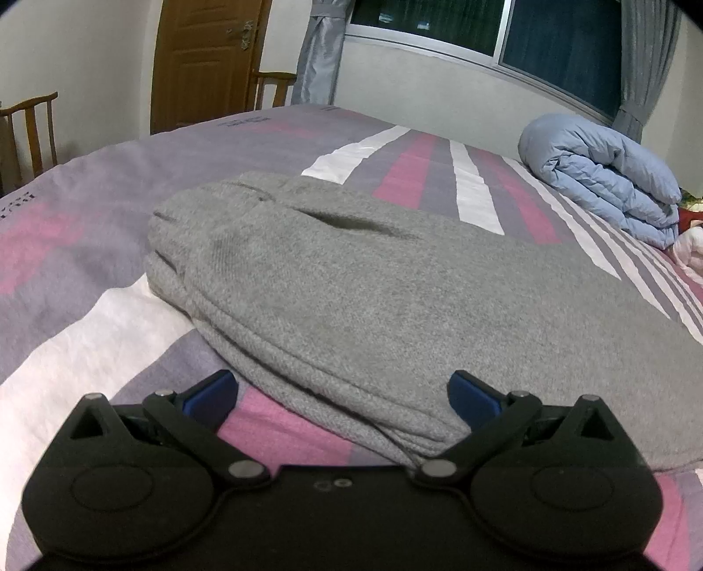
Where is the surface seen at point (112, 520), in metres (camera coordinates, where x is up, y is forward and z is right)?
(-0.039, 0.037, -0.042)

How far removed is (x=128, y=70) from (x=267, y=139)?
6.216 feet

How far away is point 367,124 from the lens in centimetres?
86.9

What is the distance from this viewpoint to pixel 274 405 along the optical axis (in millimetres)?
129

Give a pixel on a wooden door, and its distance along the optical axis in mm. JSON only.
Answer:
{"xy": [206, 62], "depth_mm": 1414}

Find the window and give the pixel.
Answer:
(505, 31)

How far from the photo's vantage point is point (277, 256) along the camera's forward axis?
167 millimetres

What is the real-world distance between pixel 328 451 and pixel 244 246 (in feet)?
0.351

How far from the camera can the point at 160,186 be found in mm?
289

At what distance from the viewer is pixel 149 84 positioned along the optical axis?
1.514 m

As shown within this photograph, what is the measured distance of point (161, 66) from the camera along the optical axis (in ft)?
4.744

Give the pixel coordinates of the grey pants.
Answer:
(351, 298)

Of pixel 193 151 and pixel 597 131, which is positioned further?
pixel 597 131

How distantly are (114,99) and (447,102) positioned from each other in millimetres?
1970

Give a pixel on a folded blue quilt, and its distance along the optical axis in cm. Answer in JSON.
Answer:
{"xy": [606, 175], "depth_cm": 65.1}

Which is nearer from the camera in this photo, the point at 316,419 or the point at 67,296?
the point at 316,419

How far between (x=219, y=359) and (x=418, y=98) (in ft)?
5.625

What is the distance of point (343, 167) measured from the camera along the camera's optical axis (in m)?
0.440

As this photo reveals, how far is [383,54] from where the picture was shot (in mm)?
1322

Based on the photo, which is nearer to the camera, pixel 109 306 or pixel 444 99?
pixel 109 306

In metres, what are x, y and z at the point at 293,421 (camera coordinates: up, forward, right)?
(-0.048, 0.124, -0.020)

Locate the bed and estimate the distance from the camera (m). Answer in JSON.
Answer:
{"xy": [88, 246], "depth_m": 0.187}

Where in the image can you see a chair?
(31, 127)
